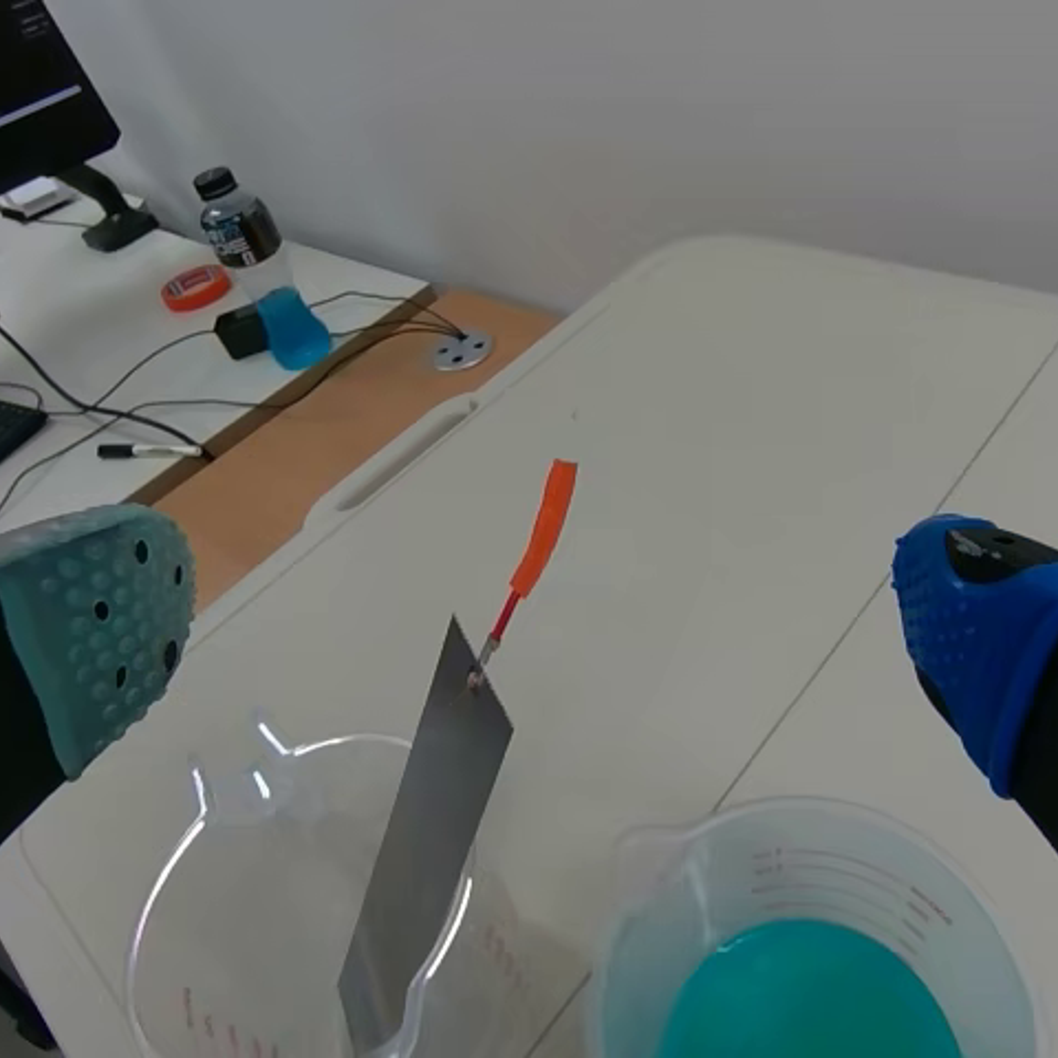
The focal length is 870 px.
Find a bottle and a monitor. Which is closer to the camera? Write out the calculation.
Bottle: pixel (241, 230), depth ~ 87.7 cm
Monitor: pixel (5, 111), depth ~ 109.5 cm
Compare the depths: 87.7 < 109.5
Answer: bottle
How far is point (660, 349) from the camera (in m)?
0.51
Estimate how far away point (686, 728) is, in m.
0.34
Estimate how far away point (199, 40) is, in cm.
106.8
